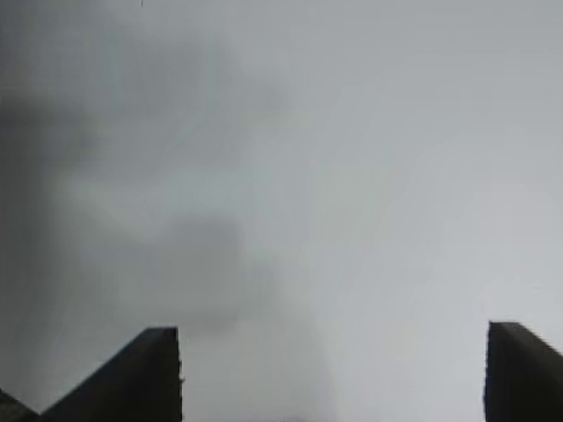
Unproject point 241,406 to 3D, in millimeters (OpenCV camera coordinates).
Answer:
(-21, 104, 338)

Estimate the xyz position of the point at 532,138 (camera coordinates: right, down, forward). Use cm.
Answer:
(13.9, -4.0, 34.2)

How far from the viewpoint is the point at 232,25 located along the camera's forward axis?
35.1cm

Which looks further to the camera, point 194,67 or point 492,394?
point 194,67

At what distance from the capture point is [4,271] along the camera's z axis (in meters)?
0.347

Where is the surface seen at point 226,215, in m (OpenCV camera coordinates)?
(-0.030, 0.003, 0.345)

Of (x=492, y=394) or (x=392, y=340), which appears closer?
(x=492, y=394)

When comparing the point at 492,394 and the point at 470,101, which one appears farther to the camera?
the point at 470,101

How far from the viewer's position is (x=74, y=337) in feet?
1.127

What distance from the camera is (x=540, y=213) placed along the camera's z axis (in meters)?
0.339

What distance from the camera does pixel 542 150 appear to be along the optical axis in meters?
0.342

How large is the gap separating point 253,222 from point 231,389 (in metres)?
0.090

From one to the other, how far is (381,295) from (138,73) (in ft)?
0.590

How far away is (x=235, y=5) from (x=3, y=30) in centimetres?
12.6

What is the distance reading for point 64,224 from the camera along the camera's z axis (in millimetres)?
348

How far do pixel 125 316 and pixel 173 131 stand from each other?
10.3 cm

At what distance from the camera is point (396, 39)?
1.142 feet

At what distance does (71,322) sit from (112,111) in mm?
115

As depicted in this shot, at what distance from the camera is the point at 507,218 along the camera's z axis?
340 mm

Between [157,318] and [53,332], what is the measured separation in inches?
2.16

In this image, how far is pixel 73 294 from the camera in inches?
13.58
